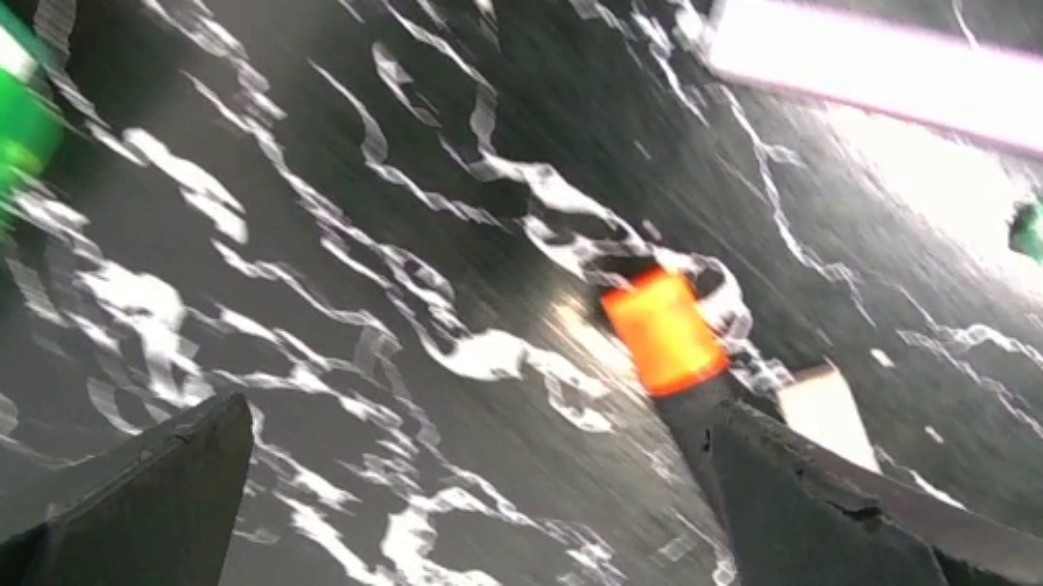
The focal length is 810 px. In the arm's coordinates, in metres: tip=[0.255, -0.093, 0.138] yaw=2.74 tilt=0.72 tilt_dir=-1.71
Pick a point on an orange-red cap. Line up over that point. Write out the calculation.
Orange-red cap: pixel (677, 353)
Where the gripper would land: (566, 299)
Offset right in the picture: about 0.038 m
Offset up in the picture: about -0.012 m
Picture right, in the arm's axes = (cos(yaw), sin(yaw)) = (cos(2.74), sin(2.74)) = (-0.920, 0.391)
Picture up, in the arm's axes = (-sin(yaw), cos(yaw)) = (-0.391, -0.920)
Move = offset right * picture right + offset up * picture up = 0.038 * (-0.920, 0.391) + (-0.012) * (-0.391, -0.920) = (-0.030, 0.026) m
Target = tip + move = (0.255, -0.093) + (-0.030, 0.026) = (0.225, -0.067) m
Length of the move = sqrt((-0.030)^2 + 0.026^2) = 0.040 m
Lined up already (within 0.02 m)? 0.040 >= 0.02, so no
